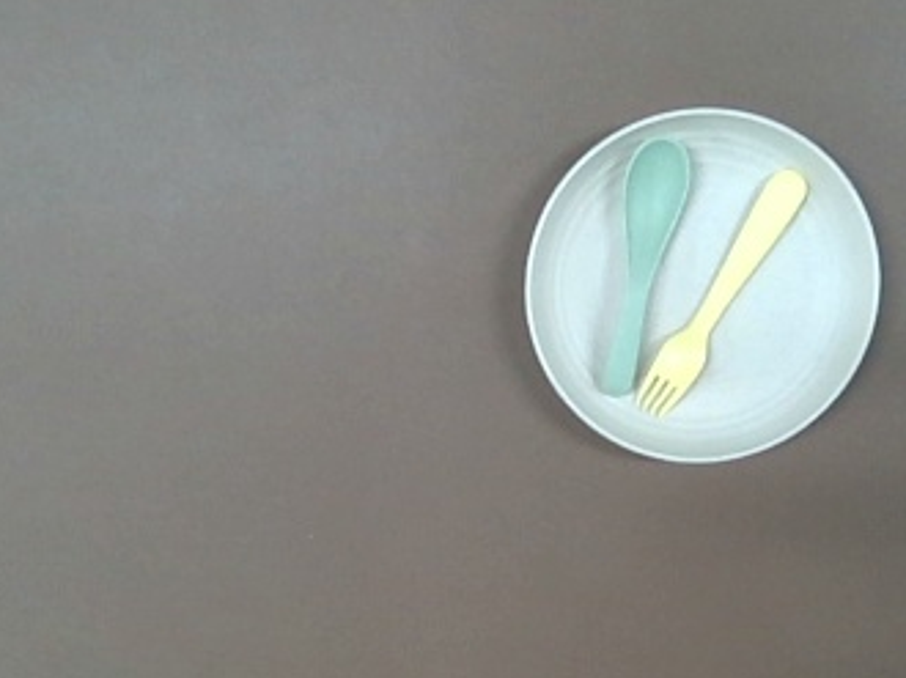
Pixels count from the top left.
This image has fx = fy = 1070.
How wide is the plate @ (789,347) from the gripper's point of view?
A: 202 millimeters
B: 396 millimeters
A: 202 millimeters

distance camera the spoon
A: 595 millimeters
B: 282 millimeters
A: 595 millimeters

